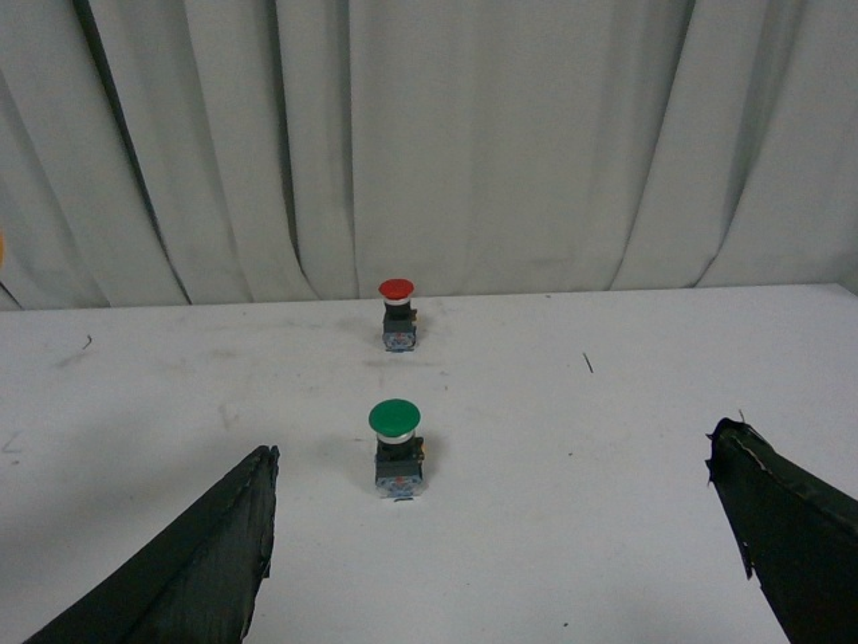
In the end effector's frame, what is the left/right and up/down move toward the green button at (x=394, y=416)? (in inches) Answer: 1.4 inches to the left; 7.2 inches down
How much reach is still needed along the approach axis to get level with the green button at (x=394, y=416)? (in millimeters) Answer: 232 millimeters
